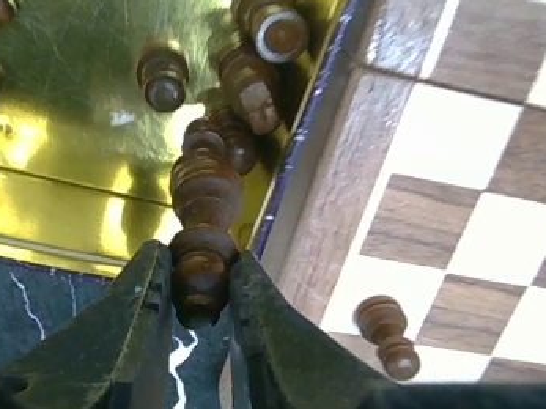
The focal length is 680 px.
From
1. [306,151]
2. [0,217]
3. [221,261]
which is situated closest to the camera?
[221,261]

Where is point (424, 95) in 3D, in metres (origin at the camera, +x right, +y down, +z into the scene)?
(0.042, -0.031, 0.194)

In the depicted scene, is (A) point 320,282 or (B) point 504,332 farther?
(B) point 504,332

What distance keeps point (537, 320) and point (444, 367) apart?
0.114ft

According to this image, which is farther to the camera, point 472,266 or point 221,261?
point 472,266

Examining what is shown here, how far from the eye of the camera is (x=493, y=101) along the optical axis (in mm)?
198

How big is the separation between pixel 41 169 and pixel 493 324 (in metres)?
0.16

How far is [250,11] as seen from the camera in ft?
0.59

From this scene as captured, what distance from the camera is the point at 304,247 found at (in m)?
0.21

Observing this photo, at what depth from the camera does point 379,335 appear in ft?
0.72

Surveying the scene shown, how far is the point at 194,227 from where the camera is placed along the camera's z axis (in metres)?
0.14

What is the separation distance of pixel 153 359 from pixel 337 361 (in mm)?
26

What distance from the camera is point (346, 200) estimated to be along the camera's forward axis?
0.21 meters

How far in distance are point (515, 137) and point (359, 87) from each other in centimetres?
5.1

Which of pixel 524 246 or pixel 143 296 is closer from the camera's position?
pixel 143 296

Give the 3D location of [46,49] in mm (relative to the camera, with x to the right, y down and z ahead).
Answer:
(-65, -45, 190)

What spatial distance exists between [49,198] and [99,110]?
3.1cm

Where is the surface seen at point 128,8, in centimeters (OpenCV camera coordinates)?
(-4.1, -5.5, 18.8)

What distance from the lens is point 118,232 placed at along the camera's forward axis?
19.6 cm

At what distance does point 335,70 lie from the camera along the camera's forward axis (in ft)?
0.63

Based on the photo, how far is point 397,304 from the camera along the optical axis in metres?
0.23

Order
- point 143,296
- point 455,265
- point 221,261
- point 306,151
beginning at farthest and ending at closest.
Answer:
point 455,265 > point 306,151 > point 221,261 > point 143,296

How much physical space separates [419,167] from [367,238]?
0.088ft
